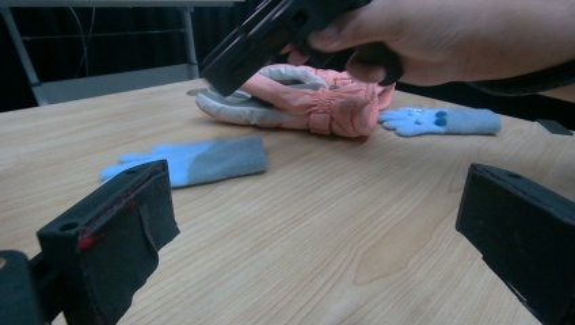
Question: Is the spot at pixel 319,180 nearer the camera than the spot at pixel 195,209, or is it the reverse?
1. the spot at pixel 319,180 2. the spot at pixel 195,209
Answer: 2. the spot at pixel 195,209

